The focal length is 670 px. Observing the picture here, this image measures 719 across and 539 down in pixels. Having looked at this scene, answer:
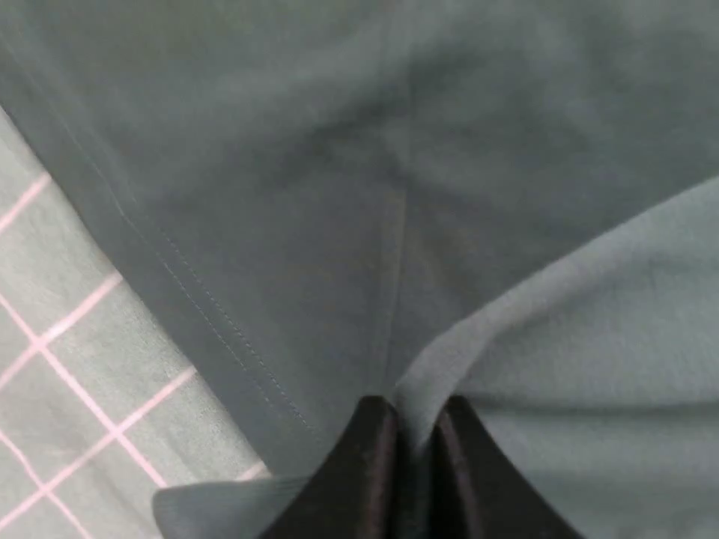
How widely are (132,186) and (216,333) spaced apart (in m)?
0.054

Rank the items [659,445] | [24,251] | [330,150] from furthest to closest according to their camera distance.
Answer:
1. [24,251]
2. [330,150]
3. [659,445]

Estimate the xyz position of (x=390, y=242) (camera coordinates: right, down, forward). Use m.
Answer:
(0.009, -0.008, 0.194)

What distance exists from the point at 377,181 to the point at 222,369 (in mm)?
83

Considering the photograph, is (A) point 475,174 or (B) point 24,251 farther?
(B) point 24,251

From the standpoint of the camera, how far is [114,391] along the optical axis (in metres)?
0.236

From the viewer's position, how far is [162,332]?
0.228 m

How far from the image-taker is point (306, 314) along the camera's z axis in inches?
8.37

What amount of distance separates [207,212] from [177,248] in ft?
0.053

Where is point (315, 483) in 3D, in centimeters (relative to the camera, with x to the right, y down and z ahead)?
(-0.6, 2.7, 8.6)

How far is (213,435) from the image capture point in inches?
9.08

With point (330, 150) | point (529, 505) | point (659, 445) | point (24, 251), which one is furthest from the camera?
point (24, 251)

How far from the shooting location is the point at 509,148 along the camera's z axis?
17.6cm

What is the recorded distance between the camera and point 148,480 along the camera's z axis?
0.786ft

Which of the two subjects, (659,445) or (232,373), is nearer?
(659,445)

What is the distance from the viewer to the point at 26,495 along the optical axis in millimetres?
258

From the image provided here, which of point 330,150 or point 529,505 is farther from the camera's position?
point 330,150

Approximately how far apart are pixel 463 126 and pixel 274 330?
0.088 metres

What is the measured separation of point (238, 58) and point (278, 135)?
2.5cm

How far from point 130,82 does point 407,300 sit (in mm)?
108

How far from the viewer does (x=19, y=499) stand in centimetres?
25.9

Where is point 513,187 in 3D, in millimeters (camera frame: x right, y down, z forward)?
(41, -22, 177)

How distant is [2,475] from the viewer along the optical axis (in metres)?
0.259
